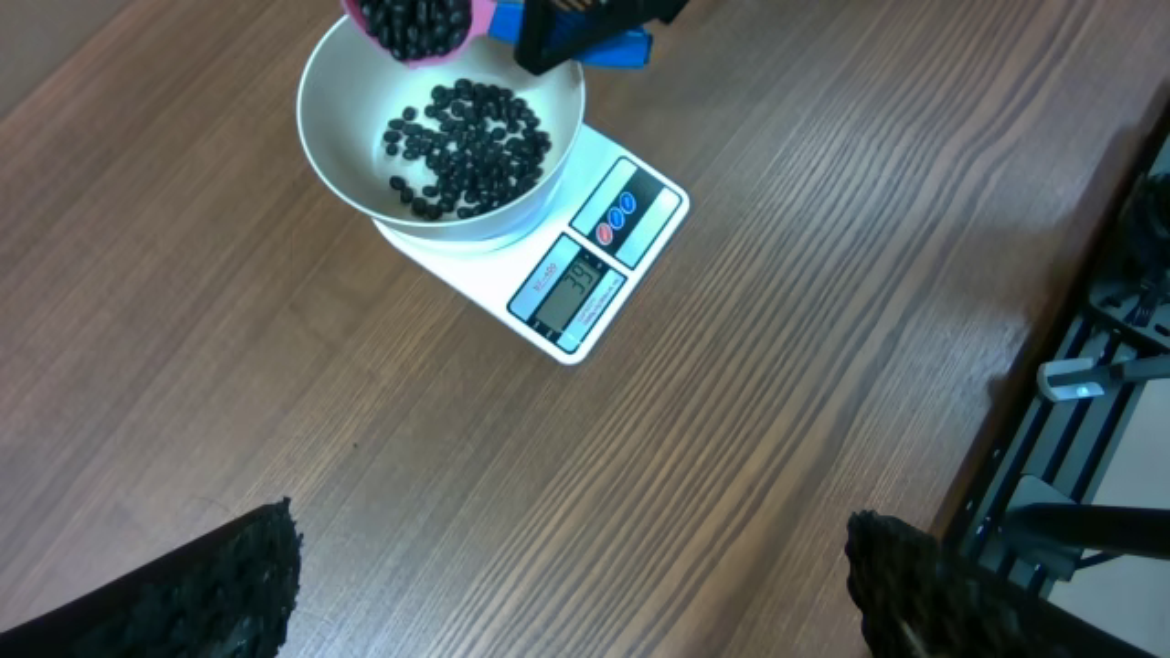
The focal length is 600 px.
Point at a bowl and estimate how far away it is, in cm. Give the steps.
Position in the image: (359, 88)
Endpoints: (298, 116), (566, 154)
Size in the image = √((566 − 298)² + (154 − 116)²) = 271 px
True size ≈ 16.1 cm
Depth = focal length × true size ÷ size in the image = 600 × 16.1 ÷ 271 = 35.6 cm
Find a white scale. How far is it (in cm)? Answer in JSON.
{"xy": [551, 276], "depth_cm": 40.2}
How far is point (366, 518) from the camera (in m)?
0.383
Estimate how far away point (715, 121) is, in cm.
45.8
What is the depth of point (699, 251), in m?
0.432
